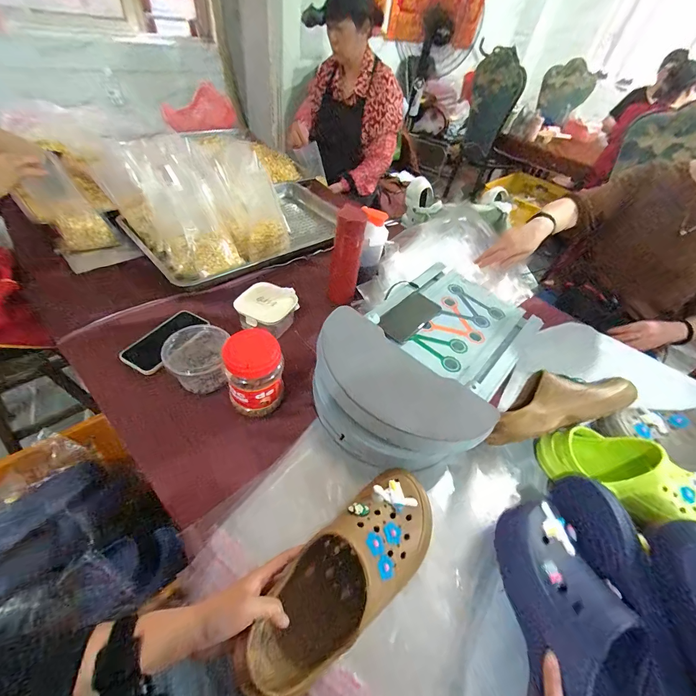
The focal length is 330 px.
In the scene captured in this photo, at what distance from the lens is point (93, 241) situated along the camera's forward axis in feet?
2.574

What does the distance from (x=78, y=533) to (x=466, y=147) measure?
2907mm

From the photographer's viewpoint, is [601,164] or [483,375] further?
[601,164]

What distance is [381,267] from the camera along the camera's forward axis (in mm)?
804

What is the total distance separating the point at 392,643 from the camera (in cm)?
39.4

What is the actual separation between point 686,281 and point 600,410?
0.640 m

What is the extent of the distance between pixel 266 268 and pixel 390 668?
77.1 centimetres

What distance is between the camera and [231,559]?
43.3 cm

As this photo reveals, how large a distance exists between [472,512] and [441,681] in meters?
0.200

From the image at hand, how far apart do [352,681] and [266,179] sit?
938 millimetres

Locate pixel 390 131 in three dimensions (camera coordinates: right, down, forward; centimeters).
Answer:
(16.4, -84.3, 128.8)

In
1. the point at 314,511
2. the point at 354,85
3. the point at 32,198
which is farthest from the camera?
the point at 354,85

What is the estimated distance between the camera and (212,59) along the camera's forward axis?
1900 mm

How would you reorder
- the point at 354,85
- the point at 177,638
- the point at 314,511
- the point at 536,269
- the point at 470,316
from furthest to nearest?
the point at 354,85
the point at 536,269
the point at 470,316
the point at 314,511
the point at 177,638

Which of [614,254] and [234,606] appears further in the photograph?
[614,254]

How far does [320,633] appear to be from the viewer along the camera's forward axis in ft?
1.265

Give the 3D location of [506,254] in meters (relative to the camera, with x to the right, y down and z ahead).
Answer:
(0.382, -0.225, 0.799)

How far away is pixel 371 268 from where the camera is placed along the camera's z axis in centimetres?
80.8

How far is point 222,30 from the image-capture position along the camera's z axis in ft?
5.935

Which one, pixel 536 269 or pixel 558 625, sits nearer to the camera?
pixel 558 625

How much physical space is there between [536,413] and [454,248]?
1.560ft

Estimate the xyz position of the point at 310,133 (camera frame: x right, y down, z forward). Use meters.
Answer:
(-0.156, -0.897, 1.382)

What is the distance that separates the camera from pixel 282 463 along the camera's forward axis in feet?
1.701
